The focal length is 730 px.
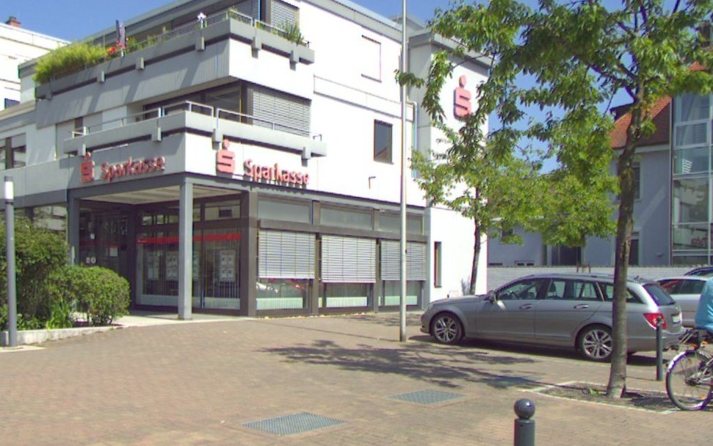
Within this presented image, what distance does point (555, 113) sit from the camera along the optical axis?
1263cm

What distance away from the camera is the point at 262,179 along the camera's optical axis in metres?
19.3

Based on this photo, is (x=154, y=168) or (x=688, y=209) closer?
(x=154, y=168)

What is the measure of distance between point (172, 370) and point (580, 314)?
7.37 metres

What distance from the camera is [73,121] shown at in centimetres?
2355

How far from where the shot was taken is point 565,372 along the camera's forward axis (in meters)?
11.5

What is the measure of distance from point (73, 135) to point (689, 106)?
2682 centimetres

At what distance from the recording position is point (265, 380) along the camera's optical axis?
9.29 m

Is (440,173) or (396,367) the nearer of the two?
(396,367)

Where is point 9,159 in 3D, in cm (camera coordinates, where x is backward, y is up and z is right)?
(-2604, 244, -1311)

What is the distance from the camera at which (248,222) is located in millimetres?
19060

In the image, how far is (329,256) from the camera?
21582mm

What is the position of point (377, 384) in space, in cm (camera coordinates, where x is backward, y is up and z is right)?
(-939, -198, 26)

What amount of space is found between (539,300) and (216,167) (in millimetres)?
8242

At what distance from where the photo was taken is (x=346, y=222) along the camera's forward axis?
22610mm

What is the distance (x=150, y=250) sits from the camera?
2245 cm

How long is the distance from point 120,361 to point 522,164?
1116 cm

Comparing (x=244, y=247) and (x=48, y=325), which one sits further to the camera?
(x=244, y=247)

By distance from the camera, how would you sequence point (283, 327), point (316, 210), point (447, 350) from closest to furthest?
1. point (447, 350)
2. point (283, 327)
3. point (316, 210)

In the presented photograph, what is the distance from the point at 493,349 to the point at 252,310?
7.11m

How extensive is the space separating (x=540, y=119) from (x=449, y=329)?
4.36 metres

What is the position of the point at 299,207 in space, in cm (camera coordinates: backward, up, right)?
(-2074, 42, -163)

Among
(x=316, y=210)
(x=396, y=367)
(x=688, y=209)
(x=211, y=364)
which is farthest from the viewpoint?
(x=688, y=209)
